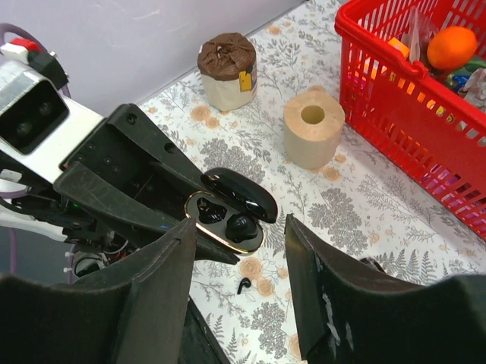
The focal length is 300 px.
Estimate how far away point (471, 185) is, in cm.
43.6
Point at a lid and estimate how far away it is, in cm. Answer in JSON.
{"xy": [240, 192], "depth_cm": 17.7}
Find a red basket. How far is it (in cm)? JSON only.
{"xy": [427, 130], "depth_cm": 43.2}
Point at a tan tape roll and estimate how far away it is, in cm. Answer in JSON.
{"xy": [313, 114], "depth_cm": 53.1}
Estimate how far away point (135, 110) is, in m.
0.21
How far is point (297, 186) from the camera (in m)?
0.58
